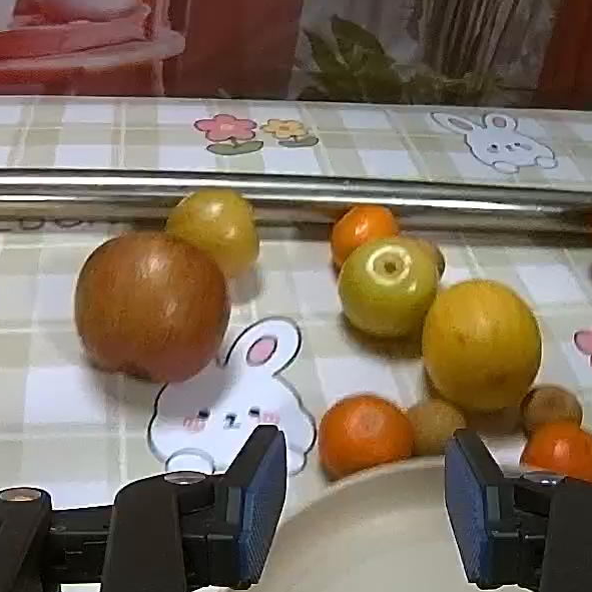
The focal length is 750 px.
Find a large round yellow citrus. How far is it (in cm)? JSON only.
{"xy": [478, 338], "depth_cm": 30.8}
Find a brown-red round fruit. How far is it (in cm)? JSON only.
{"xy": [150, 297], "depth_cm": 28.6}
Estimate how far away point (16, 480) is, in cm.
26.2
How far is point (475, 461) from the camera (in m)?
0.13
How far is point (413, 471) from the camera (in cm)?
27.2
